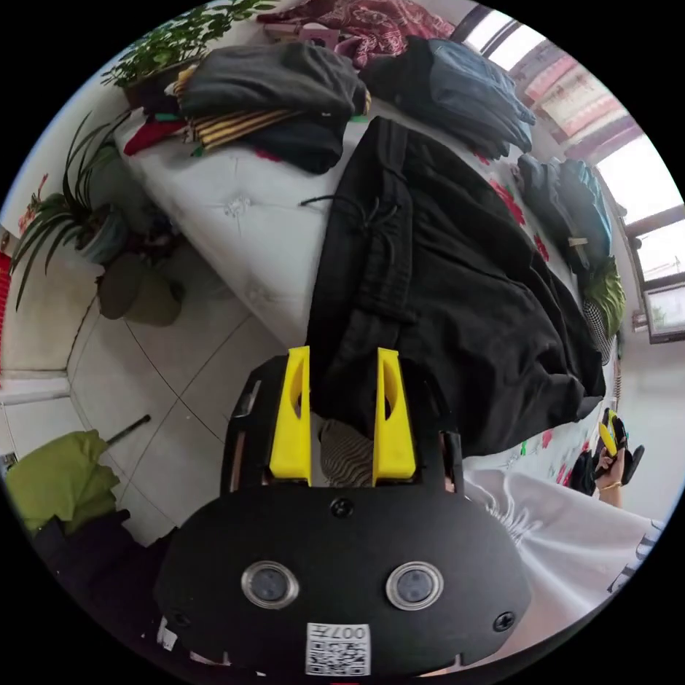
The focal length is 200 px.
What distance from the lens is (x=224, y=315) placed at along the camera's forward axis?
1.073 m

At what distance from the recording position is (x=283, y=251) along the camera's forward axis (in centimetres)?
24.0

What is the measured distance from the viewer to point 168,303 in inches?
33.46

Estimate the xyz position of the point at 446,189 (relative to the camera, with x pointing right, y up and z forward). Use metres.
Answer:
(0.177, 0.266, 0.271)

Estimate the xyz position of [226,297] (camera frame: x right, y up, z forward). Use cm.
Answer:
(-67.6, 26.5, 108.3)

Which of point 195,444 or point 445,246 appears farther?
point 195,444

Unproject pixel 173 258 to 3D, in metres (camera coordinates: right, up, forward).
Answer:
(-1.068, 0.537, 0.974)

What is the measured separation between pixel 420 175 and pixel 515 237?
20.0cm

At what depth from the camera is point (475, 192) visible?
291 millimetres

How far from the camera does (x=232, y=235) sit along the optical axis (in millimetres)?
231

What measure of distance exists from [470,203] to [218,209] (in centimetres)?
40.4

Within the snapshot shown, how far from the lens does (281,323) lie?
10.18 inches

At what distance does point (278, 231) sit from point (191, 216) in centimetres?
15.6

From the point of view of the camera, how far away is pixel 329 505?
0.046m

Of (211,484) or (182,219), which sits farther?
(211,484)

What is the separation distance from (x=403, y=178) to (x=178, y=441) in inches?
60.99

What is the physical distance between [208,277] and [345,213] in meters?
1.156

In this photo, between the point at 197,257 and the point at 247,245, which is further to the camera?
the point at 197,257

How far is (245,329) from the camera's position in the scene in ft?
3.619

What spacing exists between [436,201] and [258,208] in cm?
28.3

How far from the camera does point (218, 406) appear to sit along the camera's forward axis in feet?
3.332
